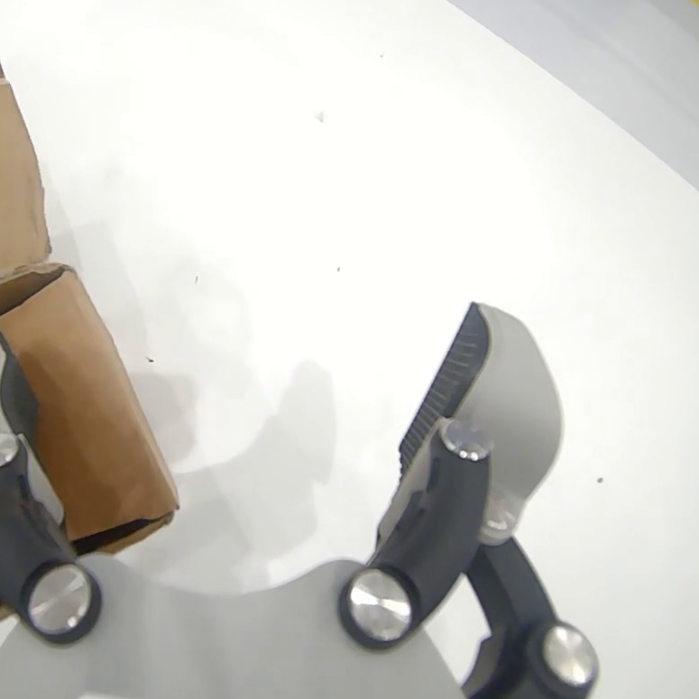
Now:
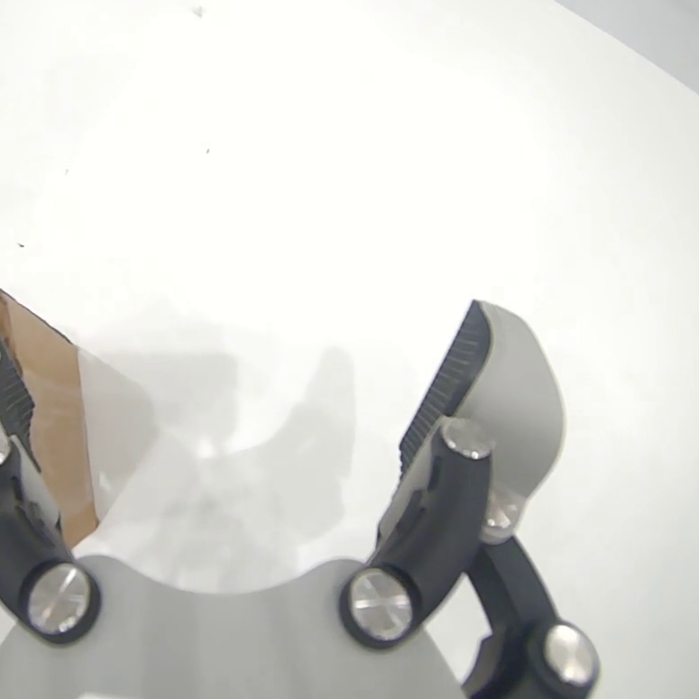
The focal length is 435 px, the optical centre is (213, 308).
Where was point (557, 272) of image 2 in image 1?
[656, 419]
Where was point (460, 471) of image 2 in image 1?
on the gripper
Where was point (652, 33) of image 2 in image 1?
[639, 126]
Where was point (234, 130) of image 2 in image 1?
[363, 249]
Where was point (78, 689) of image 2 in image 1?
on the gripper
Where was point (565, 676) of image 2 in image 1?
on the gripper
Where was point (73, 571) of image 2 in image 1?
on the gripper
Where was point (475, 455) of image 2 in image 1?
on the gripper
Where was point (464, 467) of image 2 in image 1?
on the gripper
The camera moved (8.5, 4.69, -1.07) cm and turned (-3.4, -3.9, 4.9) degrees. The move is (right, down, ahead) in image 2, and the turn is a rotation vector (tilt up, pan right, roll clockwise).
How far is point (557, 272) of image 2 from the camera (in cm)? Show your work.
In image 1: (656, 419)
Lens distortion: too large to triangulate
Estimated depth ~ 23.1 cm
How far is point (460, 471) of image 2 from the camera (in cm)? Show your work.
In image 1: it moves with the camera, so can't triangulate
Estimated depth ~ 7.1 cm
